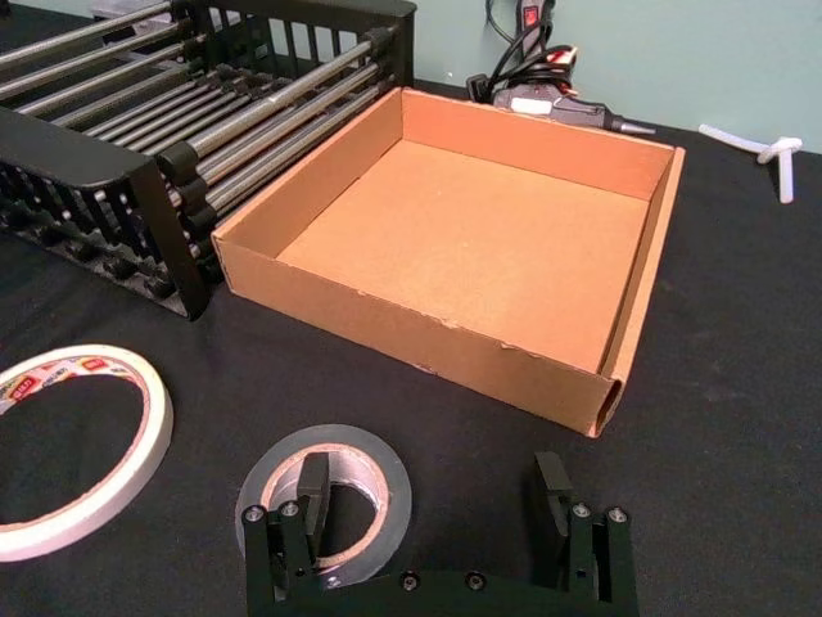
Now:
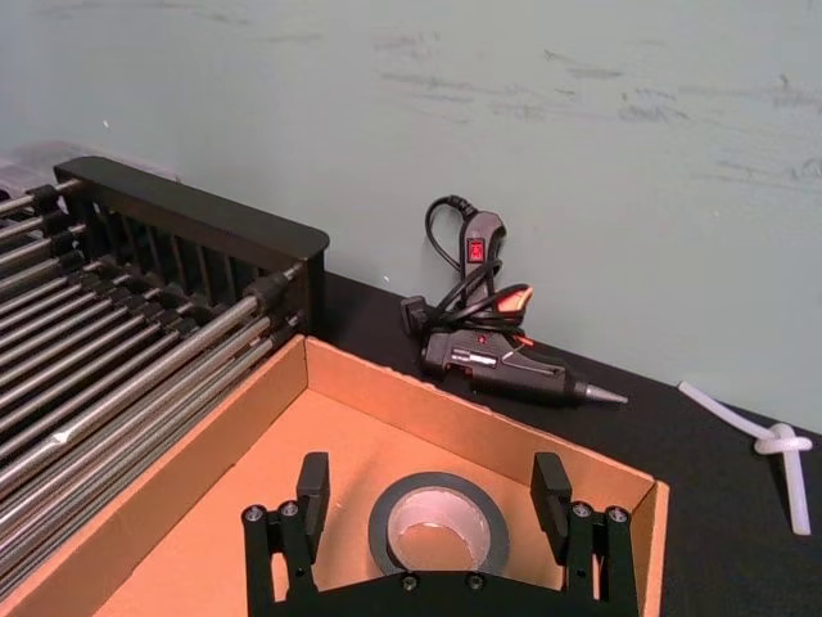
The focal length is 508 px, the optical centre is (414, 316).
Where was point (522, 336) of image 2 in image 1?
[569, 87]
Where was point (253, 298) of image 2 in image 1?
[366, 43]
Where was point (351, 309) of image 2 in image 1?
hidden
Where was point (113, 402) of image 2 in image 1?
[296, 88]
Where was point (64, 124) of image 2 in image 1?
out of view
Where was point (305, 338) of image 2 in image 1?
[401, 89]
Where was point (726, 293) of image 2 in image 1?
[739, 26]
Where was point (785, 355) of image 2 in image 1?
[787, 78]
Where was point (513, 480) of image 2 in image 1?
[566, 180]
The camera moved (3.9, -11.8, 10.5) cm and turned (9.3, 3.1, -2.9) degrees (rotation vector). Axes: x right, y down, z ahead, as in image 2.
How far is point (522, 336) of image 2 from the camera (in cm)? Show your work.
In image 1: (569, 87)
Lens distortion: small
Corrected for the turn = (569, 87) rotated by (-9.3, -3.1, 2.9) degrees = (540, 189)
Shift in y = 189 − 336 = -147 px
Pixels from centre = 189 − 316 = -127 px
Depth = (focal length × move down − pixels from centre × move ahead) ÷ shift = (508 × (-11.8) − (-127) × 10.5) ÷ (-147) = (-5994.4 − (-1333.5)) ÷ (-147) = -4660.9 ÷ (-147) = 31.7 cm
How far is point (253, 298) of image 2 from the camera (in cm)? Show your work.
In image 1: (366, 43)
Lens distortion: small
Corrected for the turn = (366, 43) rotated by (-9.3, -3.1, 2.9) degrees = (353, 138)
Shift in y = 138 − 298 = -160 px
Pixels from centre = 138 − 316 = -178 px
Depth = (focal length × move down − pixels from centre × move ahead) ÷ shift = (508 × (-11.8) − (-178) × 10.5) ÷ (-160) = (-5994.4 − (-1869)) ÷ (-160) = -4125.4 ÷ (-160) = 25.8 cm
